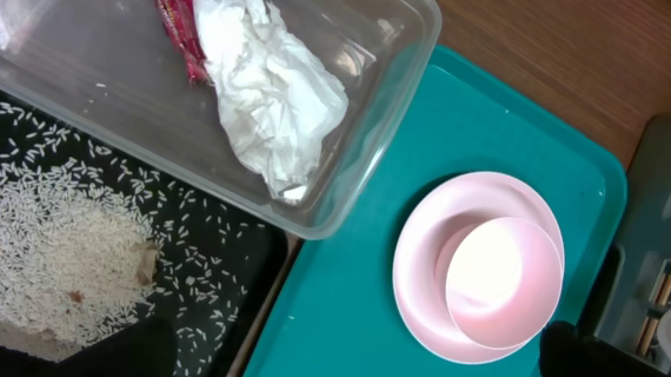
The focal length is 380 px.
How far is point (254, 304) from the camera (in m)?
0.336
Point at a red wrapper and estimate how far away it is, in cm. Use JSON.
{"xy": [185, 39], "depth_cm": 27.7}
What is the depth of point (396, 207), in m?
0.367
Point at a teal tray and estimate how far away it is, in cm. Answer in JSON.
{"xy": [339, 358], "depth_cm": 35.9}
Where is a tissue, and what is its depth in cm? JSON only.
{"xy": [281, 97], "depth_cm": 30.0}
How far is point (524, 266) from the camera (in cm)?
39.7
